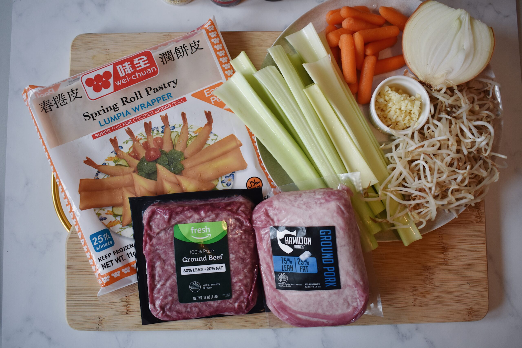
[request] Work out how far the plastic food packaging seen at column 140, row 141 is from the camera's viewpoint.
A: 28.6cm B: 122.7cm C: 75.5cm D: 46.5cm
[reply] D: 46.5cm
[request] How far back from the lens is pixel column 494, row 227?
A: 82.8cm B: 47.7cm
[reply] B: 47.7cm
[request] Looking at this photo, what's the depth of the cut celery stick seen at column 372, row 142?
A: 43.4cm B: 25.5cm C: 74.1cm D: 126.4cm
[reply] A: 43.4cm
